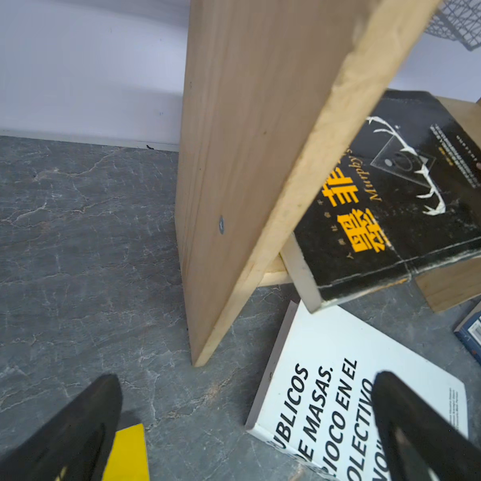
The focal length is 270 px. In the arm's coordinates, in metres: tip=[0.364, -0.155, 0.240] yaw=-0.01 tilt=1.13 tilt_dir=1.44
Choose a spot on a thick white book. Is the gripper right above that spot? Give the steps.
Thick white book: at (312, 406)
Going straight down, the gripper lands at: (184, 436)
Gap right in the picture ≈ 0.124 m
Gap up in the picture ≈ 0.021 m
Picture right, in the arm's axes = (cos(yaw), sin(yaw)) = (cos(-0.01), sin(-0.01)) = (1.000, -0.010)
Picture up, in the arm's axes = (-sin(yaw), cos(yaw)) = (0.010, 1.000)
Move = gap right · picture right + gap up · picture up = 0.124 · (1.000, -0.010) + 0.021 · (0.010, 1.000) = (0.124, 0.020) m
Target = tip + move = (0.364, -0.155) + (0.124, 0.020) = (0.488, -0.135) m
Length of the move = √(0.124² + 0.020²) = 0.126 m
Lined up (within 0.02 m)? 0.126 ≥ 0.02, so no
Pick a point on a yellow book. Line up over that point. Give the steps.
Yellow book: at (128, 459)
Going straight down, the gripper lands at: (184, 436)
Gap right in the picture ≈ -0.048 m
Gap up in the picture ≈ -0.016 m
Picture right, in the arm's axes = (cos(yaw), sin(yaw)) = (cos(-0.01), sin(-0.01)) = (1.000, -0.010)
Picture up, in the arm's axes = (-sin(yaw), cos(yaw)) = (0.010, 1.000)
Move = gap right · picture right + gap up · picture up = -0.048 · (1.000, -0.010) + (-0.016) · (0.010, 1.000) = (-0.048, -0.016) m
Target = tip + move = (0.364, -0.155) + (-0.048, -0.016) = (0.316, -0.171) m
Length of the move = √((-0.048)² + (-0.016)²) = 0.051 m
Lined up to begin with (within 0.02 m)? 0.051 ≥ 0.02, so no
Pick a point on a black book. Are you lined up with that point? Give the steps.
Black book: at (406, 211)
Going straight down, the gripper lands at: (184, 436)
Gap right in the picture ≈ 0.106 m
Gap up in the picture ≈ 0.096 m
Picture right, in the arm's axes = (cos(yaw), sin(yaw)) = (cos(-0.01), sin(-0.01)) = (1.000, -0.010)
Picture up, in the arm's axes = (-sin(yaw), cos(yaw)) = (0.010, 1.000)
Move = gap right · picture right + gap up · picture up = 0.106 · (1.000, -0.010) + 0.096 · (0.010, 1.000) = (0.107, 0.095) m
Target = tip + move = (0.364, -0.155) + (0.107, 0.095) = (0.471, -0.060) m
Length of the move = √(0.107² + 0.095²) = 0.143 m
Lined up (within 0.02 m)? 0.143 ≥ 0.02, so no
